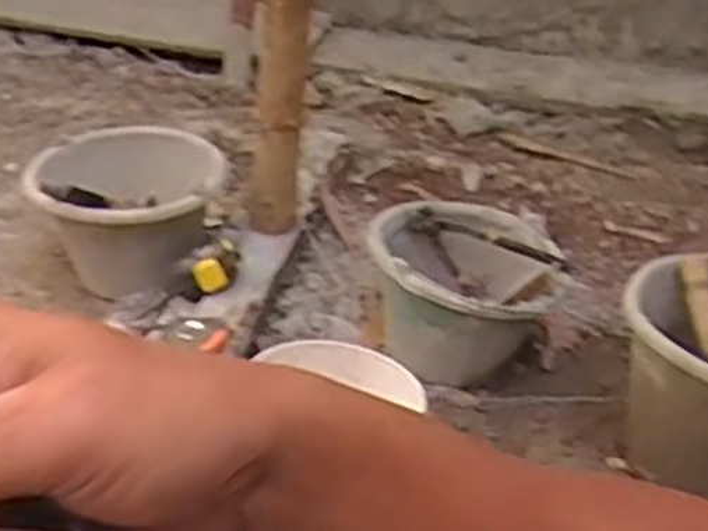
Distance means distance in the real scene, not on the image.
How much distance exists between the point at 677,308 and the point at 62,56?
5.358 ft

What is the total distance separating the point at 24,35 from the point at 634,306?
6.025 ft

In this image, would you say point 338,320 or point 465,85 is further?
point 465,85

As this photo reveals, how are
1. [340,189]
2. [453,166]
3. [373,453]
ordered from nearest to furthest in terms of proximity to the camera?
[373,453]
[340,189]
[453,166]

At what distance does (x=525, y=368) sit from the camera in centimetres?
125.4

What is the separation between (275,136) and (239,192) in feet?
0.928

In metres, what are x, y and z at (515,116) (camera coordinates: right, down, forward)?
(0.384, -0.353, 2.309)

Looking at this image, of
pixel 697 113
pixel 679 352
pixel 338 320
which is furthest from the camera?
pixel 697 113

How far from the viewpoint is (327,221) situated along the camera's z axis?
1516mm

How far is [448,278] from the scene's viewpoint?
50.21 inches

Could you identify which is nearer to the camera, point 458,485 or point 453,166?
point 458,485

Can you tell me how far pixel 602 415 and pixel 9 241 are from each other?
0.865 metres

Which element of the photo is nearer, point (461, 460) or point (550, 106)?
point (461, 460)

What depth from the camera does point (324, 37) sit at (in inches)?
95.43

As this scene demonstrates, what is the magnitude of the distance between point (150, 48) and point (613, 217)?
1.133 meters

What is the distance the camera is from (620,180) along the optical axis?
2009 mm

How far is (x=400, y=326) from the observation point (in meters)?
1.213

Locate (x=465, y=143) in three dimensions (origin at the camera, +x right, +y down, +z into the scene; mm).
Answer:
(239, -261, 2084)

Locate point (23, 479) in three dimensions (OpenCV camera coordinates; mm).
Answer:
(-79, 51, 236)

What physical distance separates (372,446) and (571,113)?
85.38 inches

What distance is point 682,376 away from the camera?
976mm

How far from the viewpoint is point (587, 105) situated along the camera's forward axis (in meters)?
2.487

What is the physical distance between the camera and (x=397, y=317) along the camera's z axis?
1202 millimetres
